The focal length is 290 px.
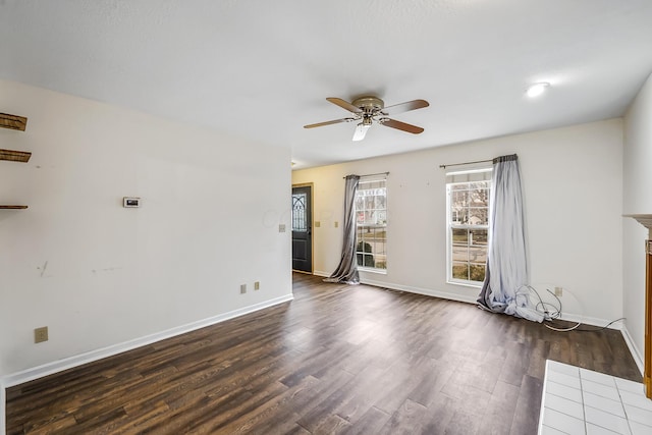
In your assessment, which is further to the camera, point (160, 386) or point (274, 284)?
point (274, 284)

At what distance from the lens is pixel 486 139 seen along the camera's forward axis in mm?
4195

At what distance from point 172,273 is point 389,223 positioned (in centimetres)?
362

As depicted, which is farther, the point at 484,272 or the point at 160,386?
the point at 484,272

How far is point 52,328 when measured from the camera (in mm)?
2514

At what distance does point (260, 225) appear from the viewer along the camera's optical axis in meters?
4.24

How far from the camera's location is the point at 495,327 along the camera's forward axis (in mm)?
3473

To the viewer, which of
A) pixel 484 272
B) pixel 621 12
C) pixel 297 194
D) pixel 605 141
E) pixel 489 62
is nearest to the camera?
pixel 621 12

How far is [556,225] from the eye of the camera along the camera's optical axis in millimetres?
3717

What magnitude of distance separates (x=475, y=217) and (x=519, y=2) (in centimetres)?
349

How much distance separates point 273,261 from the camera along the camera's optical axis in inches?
174

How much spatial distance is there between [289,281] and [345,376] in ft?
7.84

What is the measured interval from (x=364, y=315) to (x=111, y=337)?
2.83 metres

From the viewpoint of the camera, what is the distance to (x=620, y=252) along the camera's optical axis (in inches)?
132

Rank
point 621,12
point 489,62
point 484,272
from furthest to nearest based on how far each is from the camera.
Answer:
point 484,272
point 489,62
point 621,12

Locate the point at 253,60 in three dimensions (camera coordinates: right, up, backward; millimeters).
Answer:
(-519, 1118, -2066)

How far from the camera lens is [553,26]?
67.6 inches

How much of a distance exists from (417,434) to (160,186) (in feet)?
10.6

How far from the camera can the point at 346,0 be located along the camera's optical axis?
1498mm

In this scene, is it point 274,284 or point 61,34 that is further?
point 274,284

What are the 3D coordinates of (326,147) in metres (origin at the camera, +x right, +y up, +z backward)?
(0.01, 1.11, -4.60)

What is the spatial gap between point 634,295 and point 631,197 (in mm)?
989

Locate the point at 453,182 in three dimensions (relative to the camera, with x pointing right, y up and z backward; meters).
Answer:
(2.03, 0.55, -4.61)
